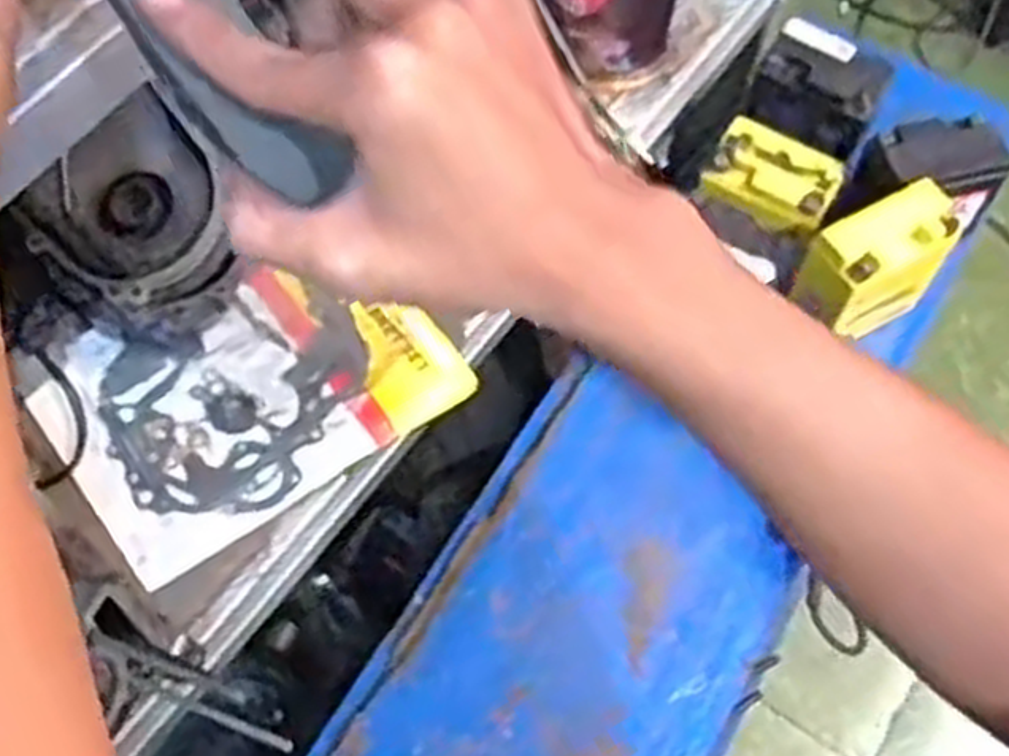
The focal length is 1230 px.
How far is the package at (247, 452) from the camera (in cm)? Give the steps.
Edge pixels: (96, 520), (426, 316)
Physical span ≈ 32.3 cm
Span in pixels = √((426 - 96)² + (520 - 316)²) = 388 px
Distance = focal length · physical span / span in pixels = 1230 · 32.3 / 388 = 102.4 cm
